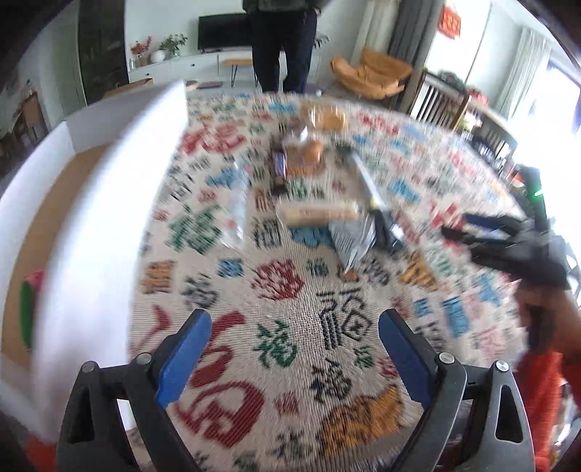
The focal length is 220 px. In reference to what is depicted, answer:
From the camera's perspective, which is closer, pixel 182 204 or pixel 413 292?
pixel 413 292

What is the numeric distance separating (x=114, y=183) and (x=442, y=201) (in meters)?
0.469

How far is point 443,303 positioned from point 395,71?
8.207ft

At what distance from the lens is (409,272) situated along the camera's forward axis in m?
0.239

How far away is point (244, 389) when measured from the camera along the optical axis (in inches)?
6.08

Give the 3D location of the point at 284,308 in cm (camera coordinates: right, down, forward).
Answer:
(-0.9, 5.4, 19.9)

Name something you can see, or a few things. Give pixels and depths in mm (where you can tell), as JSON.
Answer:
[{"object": "dark chocolate bar", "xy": [279, 167], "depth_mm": 283}, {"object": "person", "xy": [283, 47]}, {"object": "patterned tablecloth", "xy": [291, 327], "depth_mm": 191}, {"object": "silver packet", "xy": [350, 240], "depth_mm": 221}, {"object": "wrapped biscuit roll", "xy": [320, 212], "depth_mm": 249}, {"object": "white box", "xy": [109, 203], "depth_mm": 127}]

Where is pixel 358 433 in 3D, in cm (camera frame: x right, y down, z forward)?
(5.7, 16.1, 14.0)

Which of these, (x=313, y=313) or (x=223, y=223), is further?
(x=223, y=223)

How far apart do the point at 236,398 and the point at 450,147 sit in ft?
2.650

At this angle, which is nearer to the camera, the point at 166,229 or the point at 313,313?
the point at 313,313

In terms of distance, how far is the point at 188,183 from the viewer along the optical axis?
0.271 m

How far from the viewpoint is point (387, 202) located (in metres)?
0.304

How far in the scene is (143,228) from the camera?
200 mm

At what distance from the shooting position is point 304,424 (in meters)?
0.143

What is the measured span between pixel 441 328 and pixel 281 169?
27.9 centimetres

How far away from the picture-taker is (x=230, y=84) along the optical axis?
195.5 centimetres

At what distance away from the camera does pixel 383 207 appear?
28.5cm
